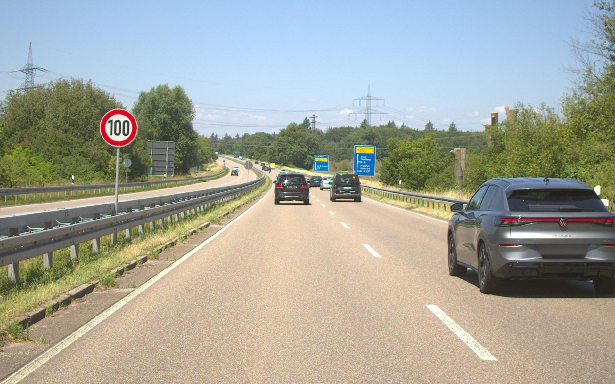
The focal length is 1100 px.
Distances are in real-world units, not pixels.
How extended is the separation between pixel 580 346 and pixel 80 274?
7.85 meters

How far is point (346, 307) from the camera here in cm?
1284

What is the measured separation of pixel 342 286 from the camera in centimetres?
1525

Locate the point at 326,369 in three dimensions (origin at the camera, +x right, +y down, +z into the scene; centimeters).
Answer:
(16, 144, 876)

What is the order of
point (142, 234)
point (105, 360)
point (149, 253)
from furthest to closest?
1. point (142, 234)
2. point (149, 253)
3. point (105, 360)

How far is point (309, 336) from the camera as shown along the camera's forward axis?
10.4 meters

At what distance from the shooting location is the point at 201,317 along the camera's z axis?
38.8 ft

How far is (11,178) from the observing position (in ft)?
187

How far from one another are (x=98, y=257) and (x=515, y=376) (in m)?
10.7

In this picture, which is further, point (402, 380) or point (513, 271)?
point (513, 271)

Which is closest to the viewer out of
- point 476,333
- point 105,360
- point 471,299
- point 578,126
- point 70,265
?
point 105,360

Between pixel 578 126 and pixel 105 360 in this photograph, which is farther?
pixel 578 126

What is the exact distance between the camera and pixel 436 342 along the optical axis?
33.3ft

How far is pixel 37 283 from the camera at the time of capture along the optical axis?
45.8 ft

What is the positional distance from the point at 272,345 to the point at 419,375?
6.12 feet

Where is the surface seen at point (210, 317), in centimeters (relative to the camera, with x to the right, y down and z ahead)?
(-103, 138, 1181)

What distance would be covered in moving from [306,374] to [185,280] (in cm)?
784

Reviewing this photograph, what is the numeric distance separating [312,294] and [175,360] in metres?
5.24

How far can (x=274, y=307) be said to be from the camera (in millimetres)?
12740

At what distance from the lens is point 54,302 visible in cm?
1214

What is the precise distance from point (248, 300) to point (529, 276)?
3.39m

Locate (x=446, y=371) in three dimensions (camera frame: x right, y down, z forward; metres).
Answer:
(1.10, 1.43, 8.58)

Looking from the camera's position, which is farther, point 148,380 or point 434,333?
point 434,333
